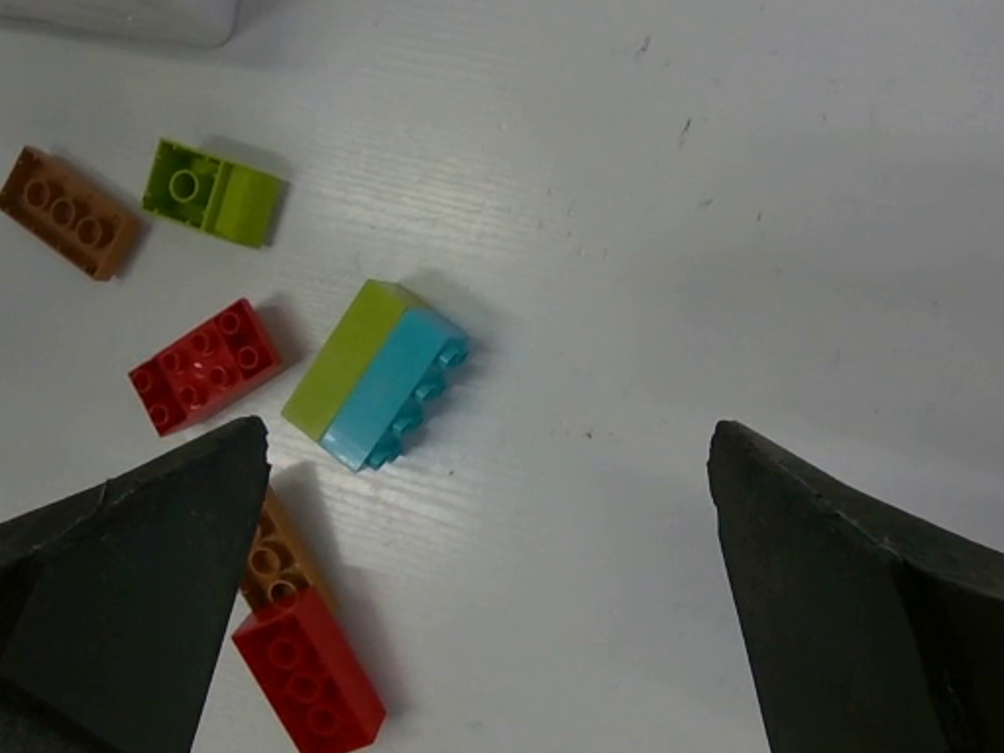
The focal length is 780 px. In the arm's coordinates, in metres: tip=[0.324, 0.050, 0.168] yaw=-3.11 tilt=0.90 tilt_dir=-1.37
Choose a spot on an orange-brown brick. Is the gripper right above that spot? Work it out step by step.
Orange-brown brick: pixel (50, 197)
Going straight down, the gripper lands at: (590, 390)
Offset right in the image ≈ -0.238 m
Offset up in the image ≈ 0.085 m
Image right, in the arm's axes = (cos(yaw), sin(yaw)) = (cos(-3.11), sin(-3.11)) = (-1.000, -0.032)
Image up, in the arm's axes = (-sin(yaw), cos(yaw)) = (0.032, -1.000)
Move = offset right × image right + offset up × image up = -0.238 × (-1.000, -0.032) + 0.085 × (0.032, -1.000) = (0.241, -0.077) m
New position = tip + move = (0.324, 0.050) + (0.241, -0.077) = (0.565, -0.027) m
Distance to move = √(0.241² + (-0.077)²) = 0.253 m
Lined up (within 0.02 m)? 0.253 ≥ 0.02, so no
